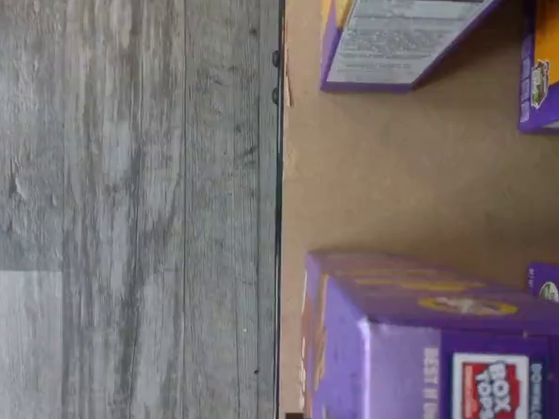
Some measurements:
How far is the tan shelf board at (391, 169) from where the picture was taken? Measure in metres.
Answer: 0.30 m
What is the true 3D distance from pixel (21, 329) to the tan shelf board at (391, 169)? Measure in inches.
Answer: 10 in
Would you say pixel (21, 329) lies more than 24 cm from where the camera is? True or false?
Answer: true
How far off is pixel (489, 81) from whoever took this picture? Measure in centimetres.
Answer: 30 cm
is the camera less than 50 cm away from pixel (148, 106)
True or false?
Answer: true
